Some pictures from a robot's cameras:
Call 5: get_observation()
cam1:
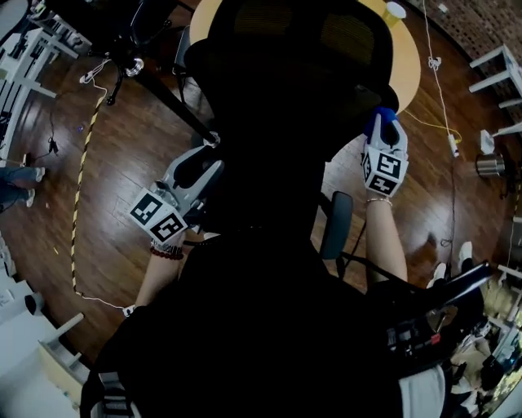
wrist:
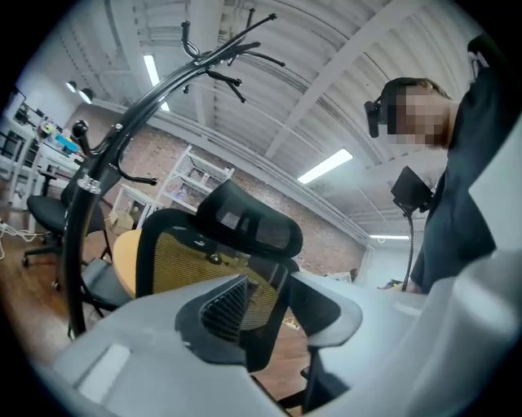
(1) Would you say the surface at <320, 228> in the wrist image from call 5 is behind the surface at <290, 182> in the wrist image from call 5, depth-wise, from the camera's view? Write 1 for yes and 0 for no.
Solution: 1
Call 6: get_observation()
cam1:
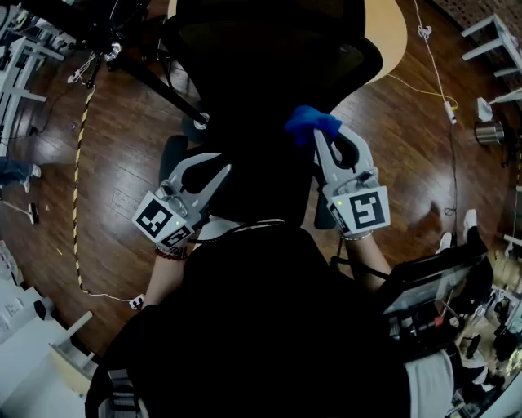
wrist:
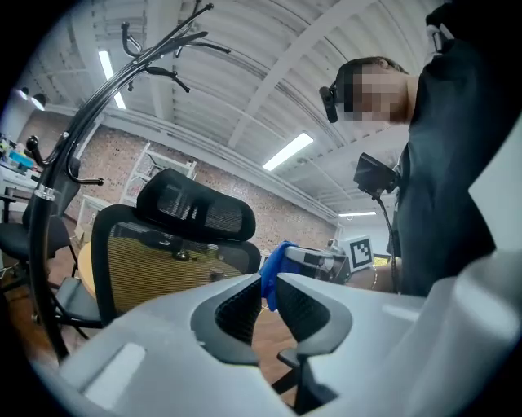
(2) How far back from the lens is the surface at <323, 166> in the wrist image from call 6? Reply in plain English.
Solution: Roughly 2.33 meters.
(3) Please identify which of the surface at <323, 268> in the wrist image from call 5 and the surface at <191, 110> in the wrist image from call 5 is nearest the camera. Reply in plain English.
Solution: Should be the surface at <191, 110> in the wrist image from call 5.
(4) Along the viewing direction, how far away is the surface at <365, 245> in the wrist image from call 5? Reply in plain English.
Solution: 3.71 meters from the camera.
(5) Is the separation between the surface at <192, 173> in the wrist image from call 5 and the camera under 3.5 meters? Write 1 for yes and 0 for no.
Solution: 1
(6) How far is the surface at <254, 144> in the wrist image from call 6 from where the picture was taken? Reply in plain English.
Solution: About 2.55 meters from the camera.
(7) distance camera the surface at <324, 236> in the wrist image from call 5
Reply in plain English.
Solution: It's about 3.55 meters away.
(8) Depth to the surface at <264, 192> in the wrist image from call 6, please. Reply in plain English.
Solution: Depth: 3.41 meters.
